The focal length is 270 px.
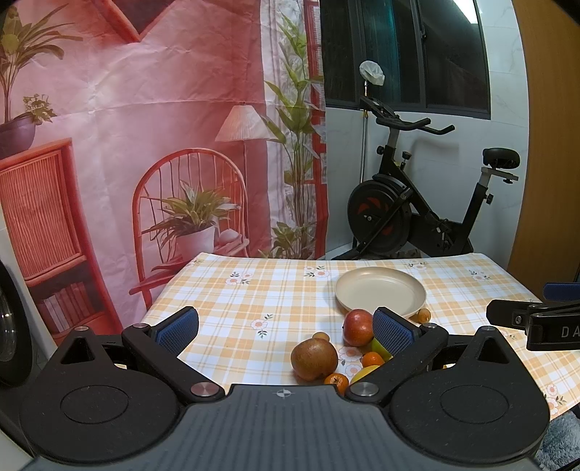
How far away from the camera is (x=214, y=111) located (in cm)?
73.4

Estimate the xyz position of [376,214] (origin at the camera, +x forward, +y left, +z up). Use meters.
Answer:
(1.594, -0.569, 0.189)

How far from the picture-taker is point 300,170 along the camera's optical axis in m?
1.111

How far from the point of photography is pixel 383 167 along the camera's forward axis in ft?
4.862

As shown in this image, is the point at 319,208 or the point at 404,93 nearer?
the point at 319,208

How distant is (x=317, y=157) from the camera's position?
1177 millimetres

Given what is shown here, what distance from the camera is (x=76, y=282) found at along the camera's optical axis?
20.93 inches

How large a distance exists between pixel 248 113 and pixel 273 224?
0.441 meters

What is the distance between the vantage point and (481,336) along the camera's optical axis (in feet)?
0.243

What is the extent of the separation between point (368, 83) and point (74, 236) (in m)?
2.012

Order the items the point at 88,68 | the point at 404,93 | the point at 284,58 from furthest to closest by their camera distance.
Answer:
the point at 404,93 → the point at 284,58 → the point at 88,68

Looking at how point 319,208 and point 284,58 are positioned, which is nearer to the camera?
point 284,58

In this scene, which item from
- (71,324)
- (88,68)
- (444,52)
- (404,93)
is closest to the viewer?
(88,68)

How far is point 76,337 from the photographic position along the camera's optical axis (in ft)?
0.245

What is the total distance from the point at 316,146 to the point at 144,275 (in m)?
0.880

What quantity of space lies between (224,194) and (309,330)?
1.811 ft

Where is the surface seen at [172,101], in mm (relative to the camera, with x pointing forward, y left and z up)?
(623, 306, 395)

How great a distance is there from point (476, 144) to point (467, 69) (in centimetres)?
51.4

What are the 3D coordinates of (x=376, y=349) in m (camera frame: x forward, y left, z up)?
(0.382, -0.144, -0.161)

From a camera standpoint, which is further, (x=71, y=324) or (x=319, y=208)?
(x=319, y=208)

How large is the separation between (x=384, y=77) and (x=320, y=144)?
1.011 metres

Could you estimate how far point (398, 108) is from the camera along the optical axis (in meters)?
1.641

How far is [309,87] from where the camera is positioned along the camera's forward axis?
1.022 meters
